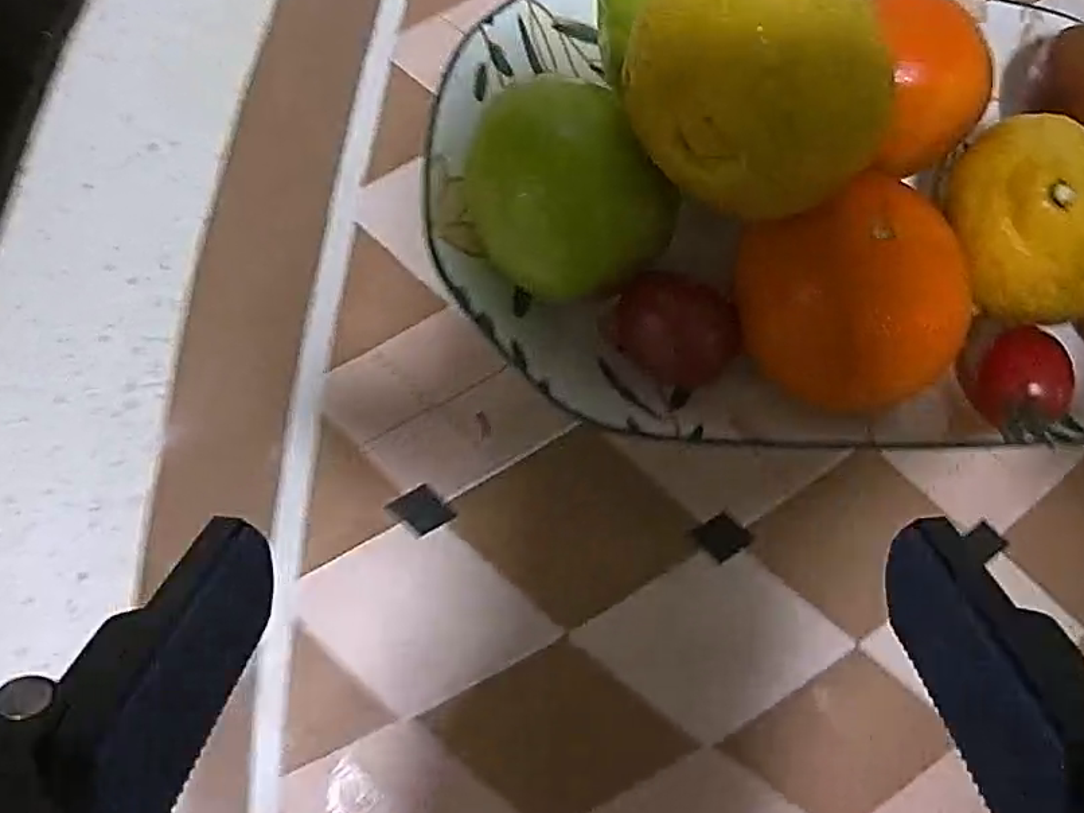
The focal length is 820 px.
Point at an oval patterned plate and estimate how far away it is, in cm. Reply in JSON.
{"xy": [542, 30], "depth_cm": 24.8}
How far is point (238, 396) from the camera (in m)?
0.228
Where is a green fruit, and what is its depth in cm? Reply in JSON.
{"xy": [572, 206], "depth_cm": 19.3}
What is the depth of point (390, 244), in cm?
24.5
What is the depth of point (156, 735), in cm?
7.4
